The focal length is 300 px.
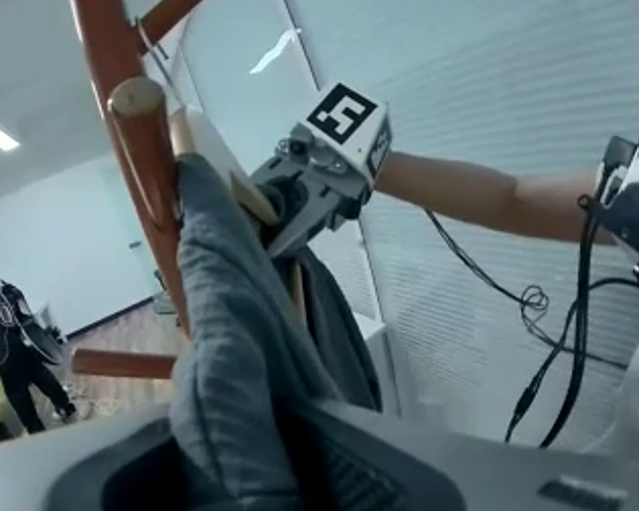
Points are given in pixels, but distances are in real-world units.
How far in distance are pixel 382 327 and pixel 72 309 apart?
4268 mm

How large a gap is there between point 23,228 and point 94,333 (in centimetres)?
178.6

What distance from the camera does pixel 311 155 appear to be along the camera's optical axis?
0.301 metres

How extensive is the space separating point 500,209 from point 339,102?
0.818 feet

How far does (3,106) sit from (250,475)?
4246mm

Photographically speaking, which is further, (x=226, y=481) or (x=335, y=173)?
(x=335, y=173)

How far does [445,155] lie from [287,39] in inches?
24.85

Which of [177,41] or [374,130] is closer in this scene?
[374,130]

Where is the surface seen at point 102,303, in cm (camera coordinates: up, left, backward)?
(-70.8, 303.5, -360.8)

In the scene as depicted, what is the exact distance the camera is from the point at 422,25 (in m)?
0.578

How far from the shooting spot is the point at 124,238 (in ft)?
12.135

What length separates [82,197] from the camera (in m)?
3.299

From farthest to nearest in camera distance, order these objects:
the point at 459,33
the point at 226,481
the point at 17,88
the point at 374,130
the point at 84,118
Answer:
the point at 84,118, the point at 17,88, the point at 459,33, the point at 374,130, the point at 226,481

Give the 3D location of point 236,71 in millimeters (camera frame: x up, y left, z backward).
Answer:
(815, 335, -1190)

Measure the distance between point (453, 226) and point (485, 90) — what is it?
33.4 cm

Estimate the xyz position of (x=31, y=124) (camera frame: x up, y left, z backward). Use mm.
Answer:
(1755, 3630, -2669)

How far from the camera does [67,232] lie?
10.565 feet

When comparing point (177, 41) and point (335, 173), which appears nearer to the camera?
point (335, 173)

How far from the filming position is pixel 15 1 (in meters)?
1.063

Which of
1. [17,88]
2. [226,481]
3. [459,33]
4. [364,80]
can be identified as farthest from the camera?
[17,88]

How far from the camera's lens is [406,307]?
3.452 ft

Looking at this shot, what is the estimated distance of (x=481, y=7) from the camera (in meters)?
0.477

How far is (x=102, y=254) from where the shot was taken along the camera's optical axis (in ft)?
11.603
